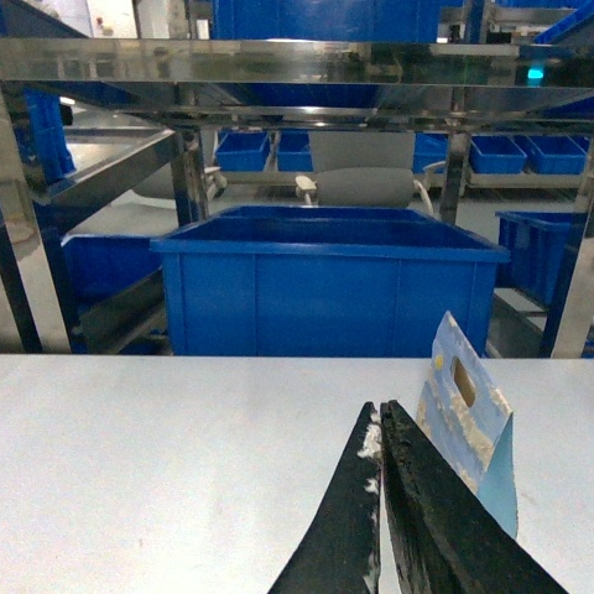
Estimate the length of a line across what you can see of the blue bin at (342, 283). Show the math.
Actual size ~ 44.6 cm
Opposite edges: (165, 283), (494, 283)
Size in the image = 494 - 165 = 329 px
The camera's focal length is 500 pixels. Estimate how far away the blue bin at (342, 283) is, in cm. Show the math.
Distance = focal length * actual size / size in the image = 500 * 44.6 / 329 = 67.8 cm
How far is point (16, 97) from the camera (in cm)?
52.4
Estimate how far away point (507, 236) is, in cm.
124.8
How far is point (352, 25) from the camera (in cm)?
73.4
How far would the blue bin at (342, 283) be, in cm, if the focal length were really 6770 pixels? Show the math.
Distance = focal length * actual size / size in the image = 6770 * 44.6 / 329 = 917.8 cm
